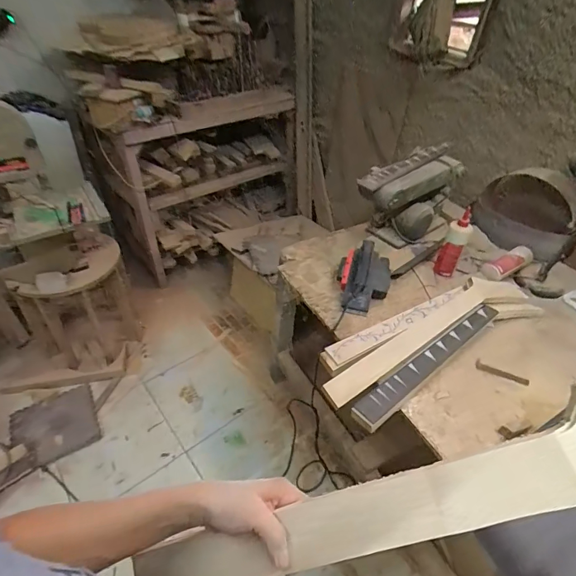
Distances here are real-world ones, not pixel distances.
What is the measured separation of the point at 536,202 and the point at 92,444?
1859 millimetres

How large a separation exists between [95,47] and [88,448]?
147.5cm

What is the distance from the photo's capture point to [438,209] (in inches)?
54.94

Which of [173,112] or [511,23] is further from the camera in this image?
[173,112]

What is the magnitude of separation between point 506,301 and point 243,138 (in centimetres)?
149.0

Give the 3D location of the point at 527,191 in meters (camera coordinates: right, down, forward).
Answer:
(0.858, -0.345, 1.356)

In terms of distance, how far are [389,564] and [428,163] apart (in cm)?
137.6

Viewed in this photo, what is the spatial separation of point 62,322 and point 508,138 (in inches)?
77.37

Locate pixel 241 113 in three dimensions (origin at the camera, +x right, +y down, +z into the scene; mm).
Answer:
(-228, -855, 1853)

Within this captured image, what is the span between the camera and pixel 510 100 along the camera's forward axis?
4.423ft

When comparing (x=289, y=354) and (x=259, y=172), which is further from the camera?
(x=259, y=172)

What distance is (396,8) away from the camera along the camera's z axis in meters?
1.763

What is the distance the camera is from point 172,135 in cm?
152.1

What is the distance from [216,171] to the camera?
191.7cm

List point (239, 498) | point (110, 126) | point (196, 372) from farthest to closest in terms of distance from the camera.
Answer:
point (196, 372) → point (110, 126) → point (239, 498)

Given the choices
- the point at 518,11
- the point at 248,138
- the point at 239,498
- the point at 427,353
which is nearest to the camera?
the point at 239,498

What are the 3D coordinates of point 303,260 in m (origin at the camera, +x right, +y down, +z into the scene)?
(0.053, -0.091, 1.266)

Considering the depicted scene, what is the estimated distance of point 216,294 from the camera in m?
2.094

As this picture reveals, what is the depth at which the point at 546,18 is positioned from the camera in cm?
117.7

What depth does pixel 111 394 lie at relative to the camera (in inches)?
62.66

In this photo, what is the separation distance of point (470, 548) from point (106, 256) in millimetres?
1763

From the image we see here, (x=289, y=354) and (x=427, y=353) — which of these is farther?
(x=289, y=354)

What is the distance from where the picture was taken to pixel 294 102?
2057 millimetres
